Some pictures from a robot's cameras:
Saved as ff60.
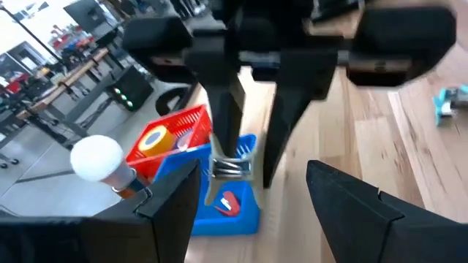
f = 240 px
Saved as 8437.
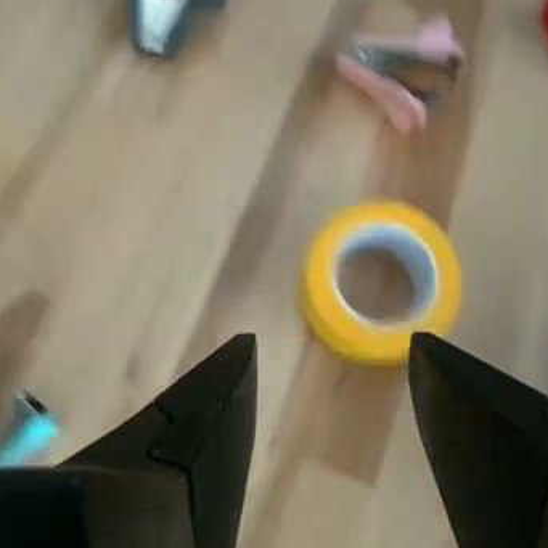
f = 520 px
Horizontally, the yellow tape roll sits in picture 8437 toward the right.
